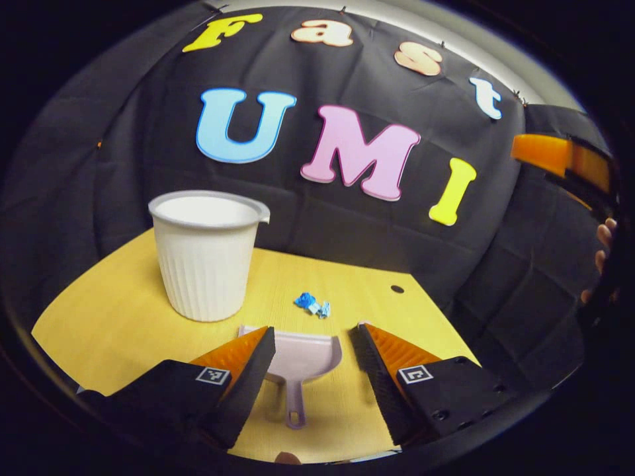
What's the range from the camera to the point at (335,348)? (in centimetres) 37.2 cm
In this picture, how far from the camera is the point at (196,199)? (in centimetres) 42.0 cm
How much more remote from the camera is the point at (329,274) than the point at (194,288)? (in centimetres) 37.8 cm
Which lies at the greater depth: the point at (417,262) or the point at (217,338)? The point at (417,262)
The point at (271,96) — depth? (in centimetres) 55.8 cm
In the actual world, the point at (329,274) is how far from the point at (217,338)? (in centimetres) 44.3 cm
